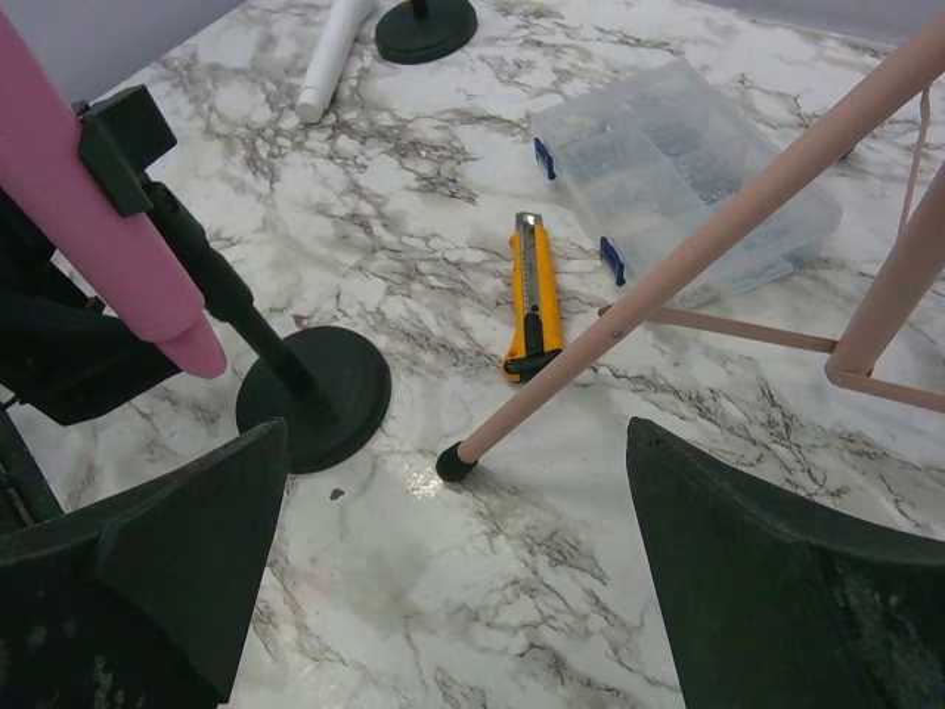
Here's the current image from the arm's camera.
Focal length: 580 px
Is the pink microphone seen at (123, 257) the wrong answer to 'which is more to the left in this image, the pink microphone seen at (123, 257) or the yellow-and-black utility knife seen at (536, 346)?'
no

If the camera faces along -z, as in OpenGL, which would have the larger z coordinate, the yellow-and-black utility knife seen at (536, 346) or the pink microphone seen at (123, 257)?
the pink microphone

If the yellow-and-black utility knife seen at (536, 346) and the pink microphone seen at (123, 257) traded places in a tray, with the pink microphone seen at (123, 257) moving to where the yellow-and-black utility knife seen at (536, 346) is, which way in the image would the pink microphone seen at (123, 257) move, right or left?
right

